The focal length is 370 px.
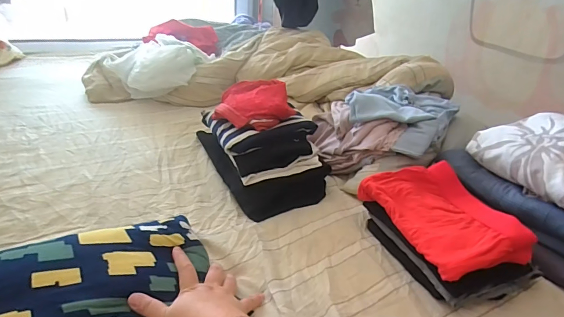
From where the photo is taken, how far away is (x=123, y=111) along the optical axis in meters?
1.07

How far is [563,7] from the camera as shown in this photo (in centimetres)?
61.8

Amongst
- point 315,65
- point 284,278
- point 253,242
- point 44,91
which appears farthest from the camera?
point 44,91

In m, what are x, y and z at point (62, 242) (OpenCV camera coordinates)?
(-0.284, 0.109, 0.475)

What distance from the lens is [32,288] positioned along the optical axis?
41.6cm

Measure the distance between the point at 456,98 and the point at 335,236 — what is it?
497 millimetres

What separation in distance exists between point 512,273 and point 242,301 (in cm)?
36.4

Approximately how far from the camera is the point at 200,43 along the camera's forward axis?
52.61 inches

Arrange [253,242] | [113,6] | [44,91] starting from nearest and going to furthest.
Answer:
[253,242] < [44,91] < [113,6]

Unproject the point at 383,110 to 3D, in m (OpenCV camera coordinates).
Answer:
(0.202, -0.096, 0.725)

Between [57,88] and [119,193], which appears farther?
[57,88]

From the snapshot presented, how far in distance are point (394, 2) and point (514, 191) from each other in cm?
129.7

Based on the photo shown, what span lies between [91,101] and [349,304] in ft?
3.21

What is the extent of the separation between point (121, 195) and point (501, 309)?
2.144ft

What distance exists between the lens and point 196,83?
1.08 meters

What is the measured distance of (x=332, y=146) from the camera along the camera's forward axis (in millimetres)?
801

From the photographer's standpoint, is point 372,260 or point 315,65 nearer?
point 372,260

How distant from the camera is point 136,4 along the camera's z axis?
6.777ft

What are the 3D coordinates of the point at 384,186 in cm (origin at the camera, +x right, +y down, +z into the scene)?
(17.1, 4.7, 60.6)

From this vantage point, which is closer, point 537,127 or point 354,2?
point 537,127

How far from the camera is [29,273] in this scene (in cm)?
43.2

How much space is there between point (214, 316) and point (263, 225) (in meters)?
0.28

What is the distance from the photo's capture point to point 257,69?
1078mm
